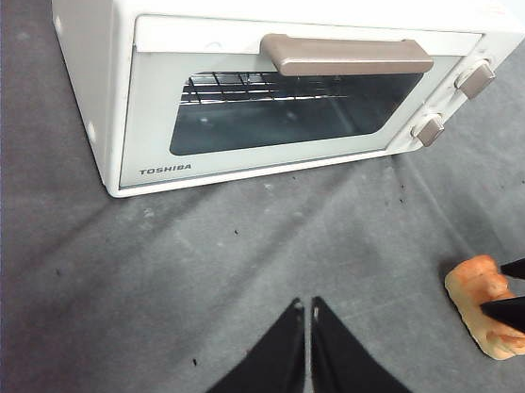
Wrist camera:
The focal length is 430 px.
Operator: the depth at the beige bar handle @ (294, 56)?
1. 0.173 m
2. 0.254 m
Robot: 2
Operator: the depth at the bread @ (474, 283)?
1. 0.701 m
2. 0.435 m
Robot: 2
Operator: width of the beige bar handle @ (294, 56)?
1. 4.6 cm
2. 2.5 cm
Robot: 2
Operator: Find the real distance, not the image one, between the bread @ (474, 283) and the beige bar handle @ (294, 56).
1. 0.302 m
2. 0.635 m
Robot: 1
